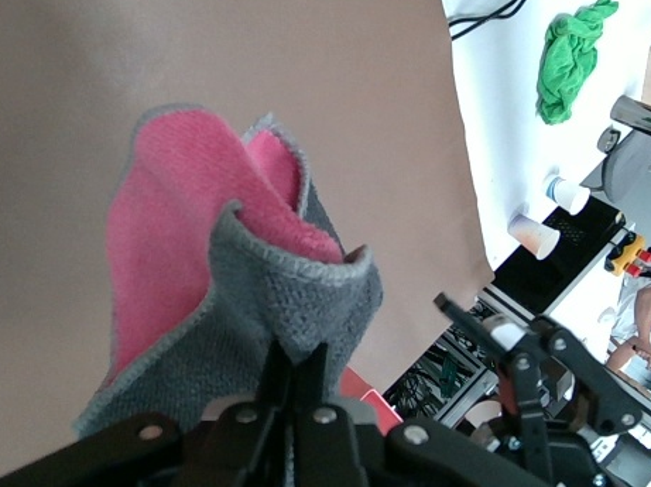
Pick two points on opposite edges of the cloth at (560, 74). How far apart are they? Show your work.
Real size: about 21.6 cm
Opposite edges: (544, 120), (586, 7)
Size in pixels = sqrt((586 - 544)^2 + (120 - 7)^2) = 121 px
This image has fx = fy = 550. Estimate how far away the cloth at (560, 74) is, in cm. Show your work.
Depth = focal length * real size / size in pixels = 550 * 21.6 / 121 = 98.2 cm
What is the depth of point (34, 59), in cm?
43.5
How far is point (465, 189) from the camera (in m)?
1.013
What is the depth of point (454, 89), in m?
0.830
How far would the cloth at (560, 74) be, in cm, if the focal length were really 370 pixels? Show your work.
Depth = focal length * real size / size in pixels = 370 * 21.6 / 121 = 66.0 cm
